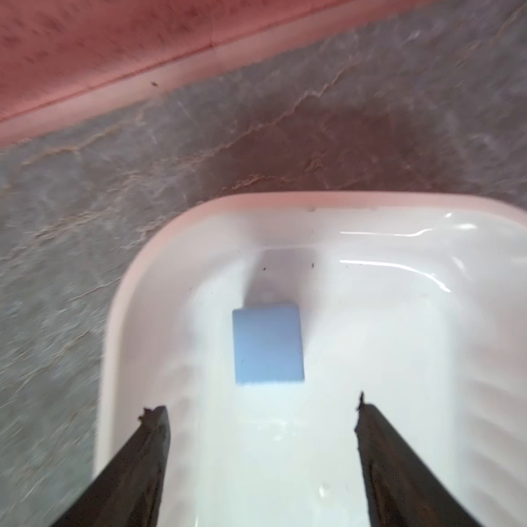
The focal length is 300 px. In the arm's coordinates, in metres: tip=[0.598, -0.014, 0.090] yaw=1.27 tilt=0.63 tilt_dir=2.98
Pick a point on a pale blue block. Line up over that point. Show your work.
Pale blue block: pixel (267, 326)
Where the gripper would land: (274, 379)
Offset right in the picture: about -0.001 m
Offset up in the picture: about 0.028 m
Picture right, in the arm's axes = (cos(yaw), sin(yaw)) = (cos(1.27), sin(1.27)) = (0.296, 0.955)
Picture up, in the arm's axes = (-sin(yaw), cos(yaw)) = (-0.955, 0.296)
Move = offset right * picture right + offset up * picture up = -0.001 * (0.296, 0.955) + 0.028 * (-0.955, 0.296) = (-0.027, 0.007) m
New position = tip + move = (0.598, -0.014) + (-0.027, 0.007) = (0.571, -0.007) m
Length of the move = sqrt((-0.027)^2 + 0.007^2) = 0.028 m
Already lined up (within 0.02 m)? 0.028 >= 0.02, so no
